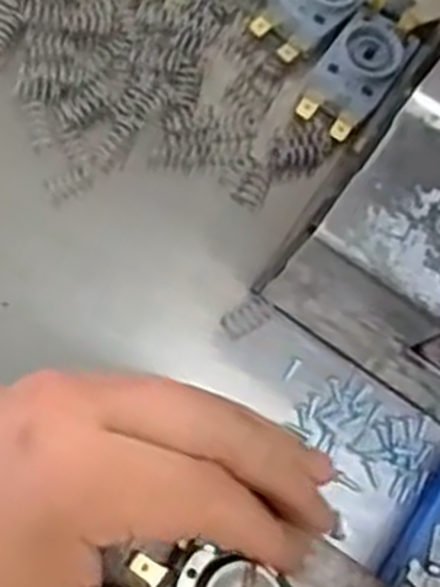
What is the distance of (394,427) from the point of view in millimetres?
328

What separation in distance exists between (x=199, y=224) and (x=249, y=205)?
0.063 ft

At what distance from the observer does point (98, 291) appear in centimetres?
32.5

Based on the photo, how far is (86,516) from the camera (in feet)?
0.747

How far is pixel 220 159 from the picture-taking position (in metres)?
0.338

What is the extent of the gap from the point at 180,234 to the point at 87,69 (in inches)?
2.80

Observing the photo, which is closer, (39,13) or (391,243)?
(391,243)

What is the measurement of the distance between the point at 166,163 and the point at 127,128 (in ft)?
0.064

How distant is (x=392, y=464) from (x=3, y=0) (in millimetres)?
220

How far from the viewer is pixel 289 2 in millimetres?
346

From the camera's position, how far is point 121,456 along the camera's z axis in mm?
232

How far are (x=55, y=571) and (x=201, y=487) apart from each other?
4.4cm

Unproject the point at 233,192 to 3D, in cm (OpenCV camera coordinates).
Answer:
(0.4, -3.7, 33.8)

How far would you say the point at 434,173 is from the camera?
0.870 ft

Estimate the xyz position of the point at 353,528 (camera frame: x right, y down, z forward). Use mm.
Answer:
(44, 78, 317)

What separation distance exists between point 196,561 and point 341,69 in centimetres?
18.2

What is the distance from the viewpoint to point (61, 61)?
1.091 feet

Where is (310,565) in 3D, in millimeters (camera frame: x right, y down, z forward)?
(27, 83, 288)

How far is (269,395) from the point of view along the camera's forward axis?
32.4 centimetres
